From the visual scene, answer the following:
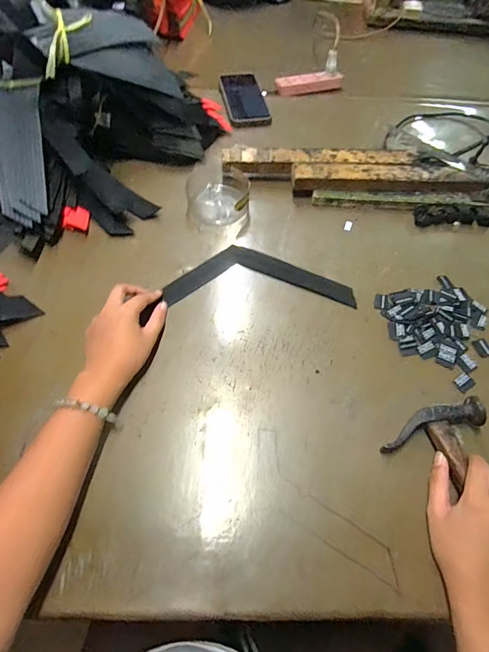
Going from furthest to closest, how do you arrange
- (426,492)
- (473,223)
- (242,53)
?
(242,53), (473,223), (426,492)

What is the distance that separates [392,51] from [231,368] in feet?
3.378

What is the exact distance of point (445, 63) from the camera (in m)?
0.979

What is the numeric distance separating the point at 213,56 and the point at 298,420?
3.109 feet

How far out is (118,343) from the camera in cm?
41.4

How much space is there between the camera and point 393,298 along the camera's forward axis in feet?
1.639

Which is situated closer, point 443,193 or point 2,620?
point 2,620

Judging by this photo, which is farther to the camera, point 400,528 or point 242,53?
point 242,53

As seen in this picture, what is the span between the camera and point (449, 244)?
55.8 centimetres

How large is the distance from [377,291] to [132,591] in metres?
0.447

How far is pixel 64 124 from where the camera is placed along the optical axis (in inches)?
20.62

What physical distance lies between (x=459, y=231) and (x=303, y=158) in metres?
0.280

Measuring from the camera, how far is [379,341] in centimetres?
47.1

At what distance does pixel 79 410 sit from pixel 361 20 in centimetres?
124.6

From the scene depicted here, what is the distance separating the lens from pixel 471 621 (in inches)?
12.02

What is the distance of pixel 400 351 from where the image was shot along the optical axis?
0.463 m

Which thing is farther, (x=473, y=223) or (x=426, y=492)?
(x=473, y=223)

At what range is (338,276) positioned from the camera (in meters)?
0.524

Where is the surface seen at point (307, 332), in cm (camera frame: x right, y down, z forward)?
(8.4, 0.8, 47.7)

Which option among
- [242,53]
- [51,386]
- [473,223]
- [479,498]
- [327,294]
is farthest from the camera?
[242,53]

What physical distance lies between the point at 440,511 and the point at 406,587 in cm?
7.6

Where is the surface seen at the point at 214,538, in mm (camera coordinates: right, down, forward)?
(-29, 210, 362)

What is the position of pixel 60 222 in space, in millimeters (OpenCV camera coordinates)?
(-268, -152, 544)
